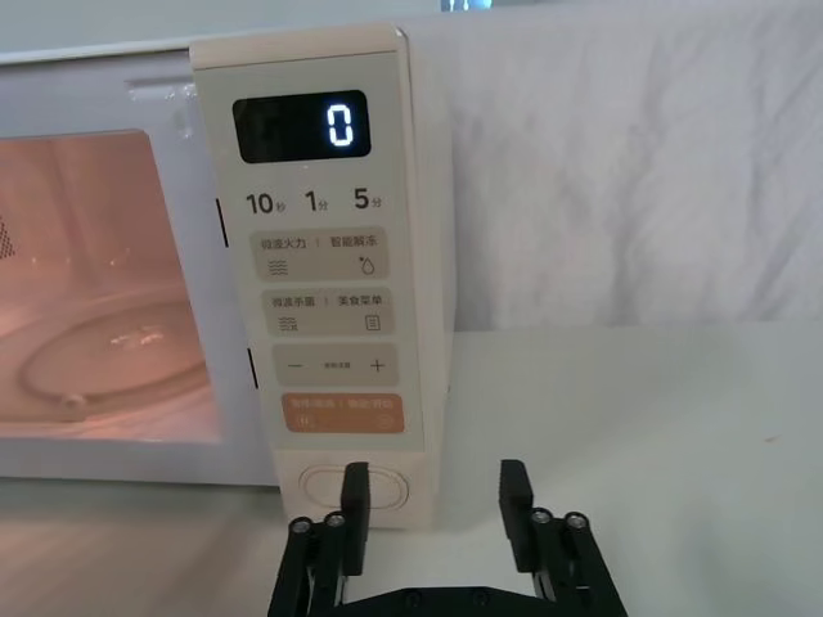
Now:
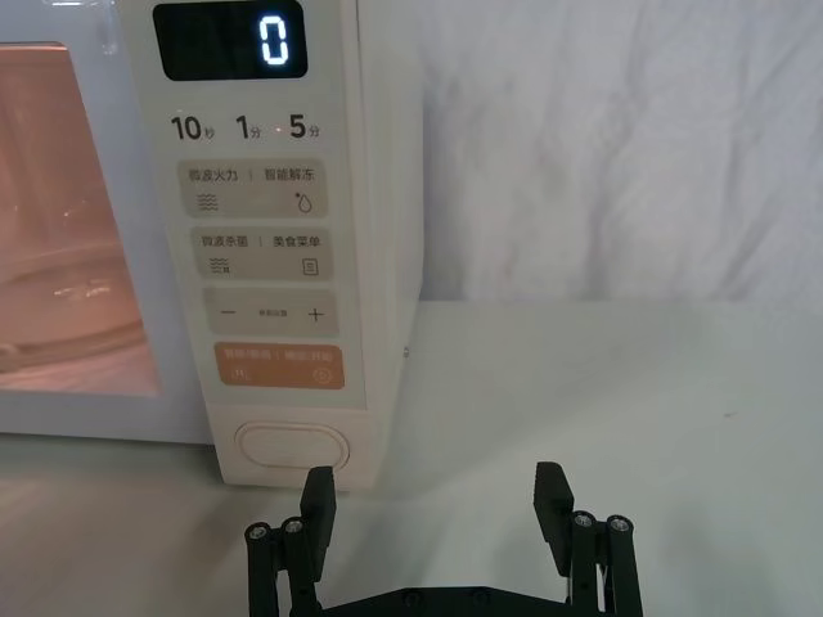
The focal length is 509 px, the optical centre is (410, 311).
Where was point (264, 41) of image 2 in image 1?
[331, 126]
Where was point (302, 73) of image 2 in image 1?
[366, 153]
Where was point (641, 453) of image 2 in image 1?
[686, 481]
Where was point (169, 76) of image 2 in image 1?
[245, 160]
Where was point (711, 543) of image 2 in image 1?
[766, 572]
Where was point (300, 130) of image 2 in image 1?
[363, 202]
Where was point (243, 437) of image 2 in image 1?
[308, 481]
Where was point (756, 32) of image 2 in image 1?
[770, 61]
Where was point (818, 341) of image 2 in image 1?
out of view
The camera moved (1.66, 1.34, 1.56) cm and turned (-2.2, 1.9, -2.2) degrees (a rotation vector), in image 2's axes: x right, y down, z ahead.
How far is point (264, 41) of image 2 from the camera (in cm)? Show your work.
Same point in image 1: (331, 126)
Lens distortion: small
Corrected for the turn = (331, 126) rotated by (2.2, -1.9, 2.2) degrees = (320, 99)
Parallax in y = 99 - 41 = 58 px
Pixels from centre = 99 - 311 = -212 px
Depth = (focal length * move down - pixels from centre * move ahead) / parallax = (509 * 1.34 - (-212) * 1.56) / 58 = (682.06 - (-330.72)) / 58 = 1012.78 / 58 = 17.5 cm
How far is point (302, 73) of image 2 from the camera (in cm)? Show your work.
Same point in image 1: (366, 153)
Lens distortion: small
Corrected for the turn = (366, 153) rotated by (2.2, -1.9, 2.2) degrees = (355, 129)
Parallax in y = 129 - 73 = 56 px
Pixels from centre = 129 - 311 = -182 px
Depth = (focal length * move down - pixels from centre * move ahead) / parallax = (509 * 1.34 - (-182) * 1.56) / 56 = (682.06 - (-283.92)) / 56 = 965.98 / 56 = 17.2 cm
